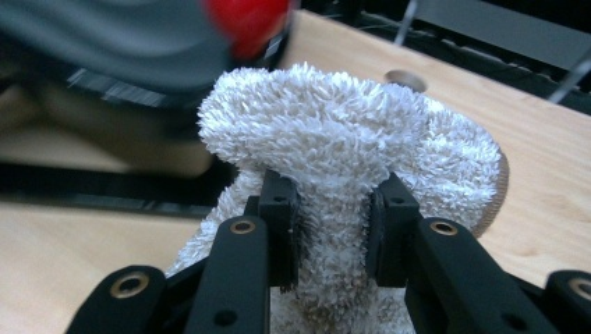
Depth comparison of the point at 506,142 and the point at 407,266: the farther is the point at 506,142.
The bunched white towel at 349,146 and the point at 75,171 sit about 8.3 inches from each other.
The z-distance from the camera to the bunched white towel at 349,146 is 3.4 inches.
